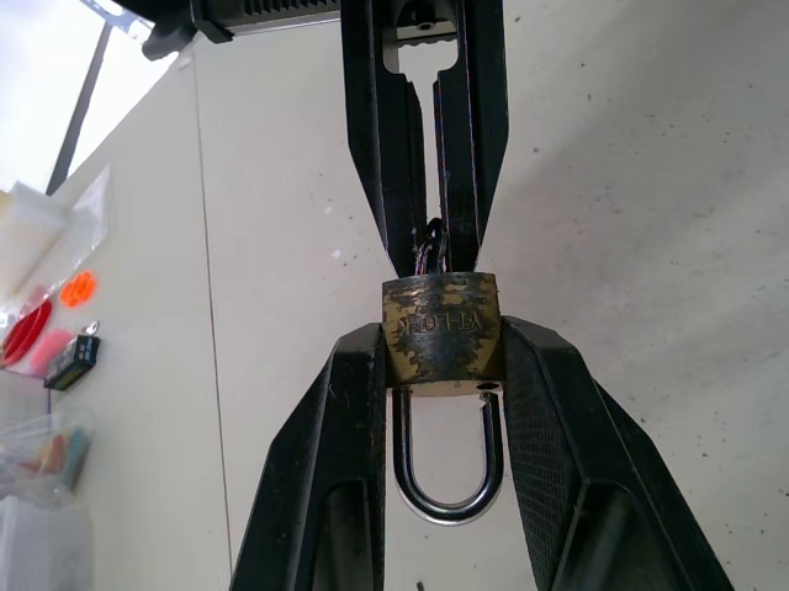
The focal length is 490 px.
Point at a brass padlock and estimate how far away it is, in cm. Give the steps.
Location: (441, 320)
Edge pixels: (438, 273), (447, 395)
Size in the image = √((447 − 438)² + (395 − 273)²) = 122 px
Real size ≈ 2.3 cm
Depth = focal length × real size / size in the image = 490 × 2.3 / 122 = 9.2 cm
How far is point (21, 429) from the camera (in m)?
0.34
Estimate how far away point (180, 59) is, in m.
0.57
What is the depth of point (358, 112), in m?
0.10
